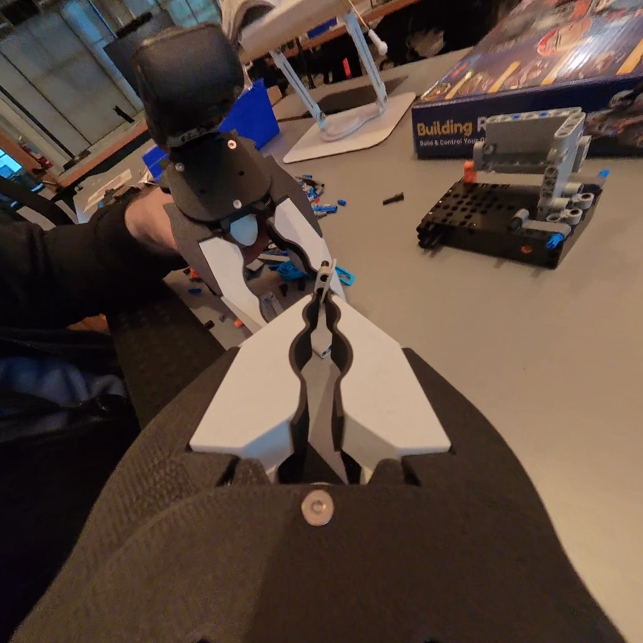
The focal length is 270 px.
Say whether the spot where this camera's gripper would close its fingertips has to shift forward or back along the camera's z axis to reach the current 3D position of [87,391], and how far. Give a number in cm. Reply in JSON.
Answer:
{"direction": "forward", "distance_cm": 14.1}

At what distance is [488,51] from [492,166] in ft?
0.640

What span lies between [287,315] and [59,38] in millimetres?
7863

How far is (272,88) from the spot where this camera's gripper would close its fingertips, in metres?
1.034

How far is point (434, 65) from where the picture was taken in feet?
1.686

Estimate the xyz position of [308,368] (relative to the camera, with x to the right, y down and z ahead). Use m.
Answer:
(-0.011, 0.040, 0.229)

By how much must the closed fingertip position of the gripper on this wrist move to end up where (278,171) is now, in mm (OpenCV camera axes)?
(-34, -102, 58)

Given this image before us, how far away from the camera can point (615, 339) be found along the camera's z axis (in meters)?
0.154

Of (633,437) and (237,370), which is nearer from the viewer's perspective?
(237,370)

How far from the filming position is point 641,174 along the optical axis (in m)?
0.207

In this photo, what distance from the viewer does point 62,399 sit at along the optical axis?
0.268 m

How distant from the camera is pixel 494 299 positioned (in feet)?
0.646

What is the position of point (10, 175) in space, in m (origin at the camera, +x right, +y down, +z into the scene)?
(-4.750, -2.228, 4.121)

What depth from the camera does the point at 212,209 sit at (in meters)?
0.191

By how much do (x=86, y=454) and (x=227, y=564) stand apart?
11.10 inches

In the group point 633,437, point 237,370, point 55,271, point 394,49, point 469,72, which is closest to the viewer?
point 237,370

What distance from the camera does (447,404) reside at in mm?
74

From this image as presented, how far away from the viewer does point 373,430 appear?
0.221 ft

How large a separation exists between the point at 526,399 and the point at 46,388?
0.408 meters

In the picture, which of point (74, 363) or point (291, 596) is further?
point (74, 363)

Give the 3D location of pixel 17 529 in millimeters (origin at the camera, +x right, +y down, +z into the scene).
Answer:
(-213, 146, 189)

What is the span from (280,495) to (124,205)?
344mm

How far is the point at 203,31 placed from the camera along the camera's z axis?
11.2 cm

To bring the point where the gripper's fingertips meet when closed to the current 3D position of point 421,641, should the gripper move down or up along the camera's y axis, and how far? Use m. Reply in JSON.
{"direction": "down", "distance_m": 0.058}

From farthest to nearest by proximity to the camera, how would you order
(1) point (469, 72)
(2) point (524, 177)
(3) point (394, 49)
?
(3) point (394, 49)
(1) point (469, 72)
(2) point (524, 177)

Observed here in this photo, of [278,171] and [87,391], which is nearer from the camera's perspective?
[278,171]

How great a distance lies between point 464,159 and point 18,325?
54.6 cm
